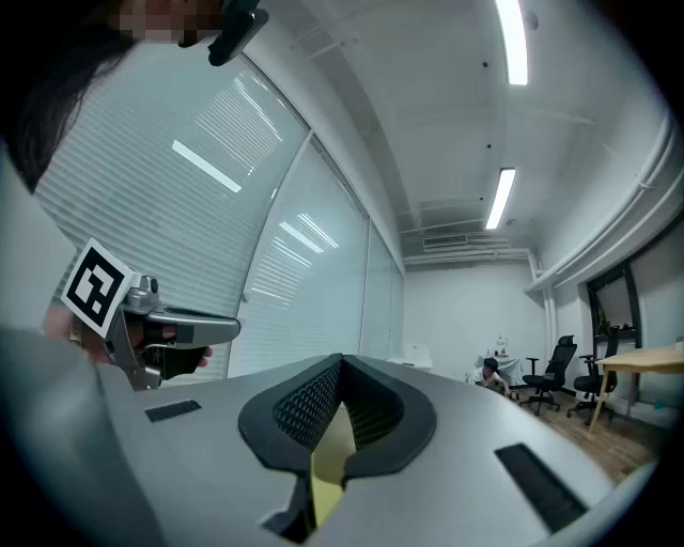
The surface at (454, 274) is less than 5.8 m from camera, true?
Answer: Yes
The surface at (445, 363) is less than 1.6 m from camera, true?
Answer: No
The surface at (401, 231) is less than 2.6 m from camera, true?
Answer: No
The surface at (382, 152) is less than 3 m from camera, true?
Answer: Yes
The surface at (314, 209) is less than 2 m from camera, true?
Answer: Yes
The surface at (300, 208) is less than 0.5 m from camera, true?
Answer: No
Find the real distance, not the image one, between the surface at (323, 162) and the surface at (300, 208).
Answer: About 0.55 m
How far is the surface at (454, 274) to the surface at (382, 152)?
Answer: About 2.93 m
